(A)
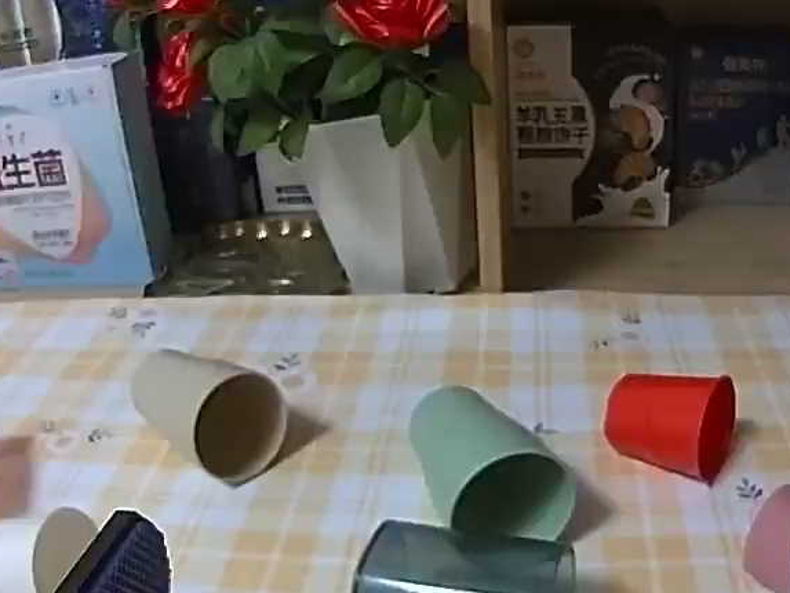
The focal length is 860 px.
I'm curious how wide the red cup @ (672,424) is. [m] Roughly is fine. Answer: 0.06 m.
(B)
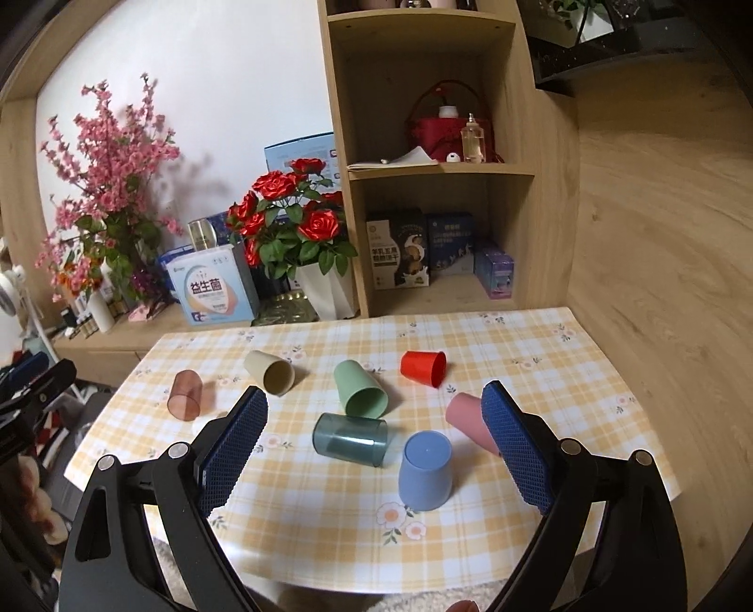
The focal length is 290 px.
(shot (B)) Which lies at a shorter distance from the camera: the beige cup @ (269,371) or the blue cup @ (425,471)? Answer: The blue cup.
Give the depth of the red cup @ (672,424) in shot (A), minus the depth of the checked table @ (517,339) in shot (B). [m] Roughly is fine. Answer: -0.10 m.
